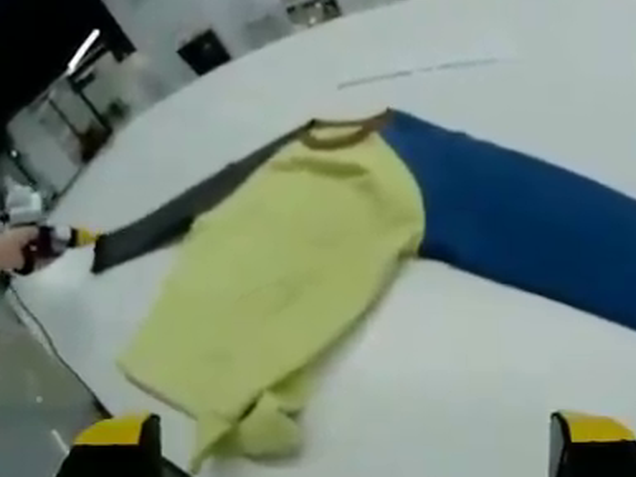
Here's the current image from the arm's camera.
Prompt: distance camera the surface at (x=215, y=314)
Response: ~12.8in

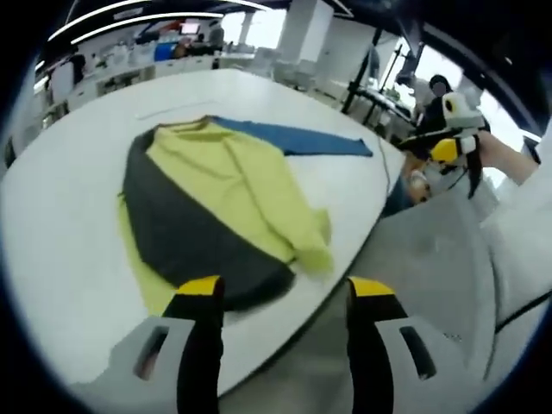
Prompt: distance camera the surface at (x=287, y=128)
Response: ~17.5in

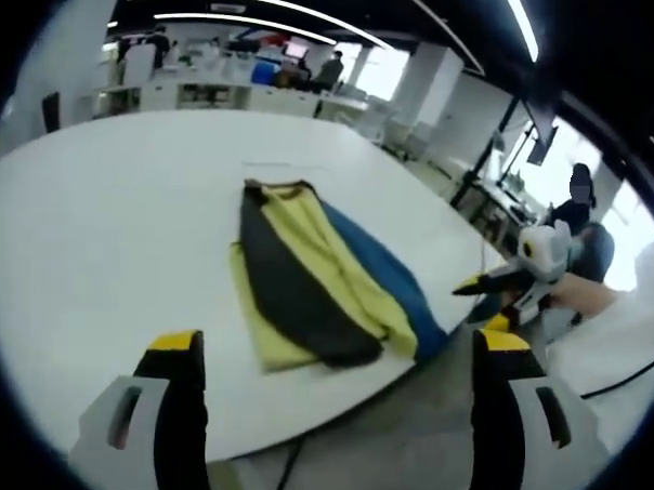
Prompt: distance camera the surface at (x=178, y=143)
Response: ~21.2in

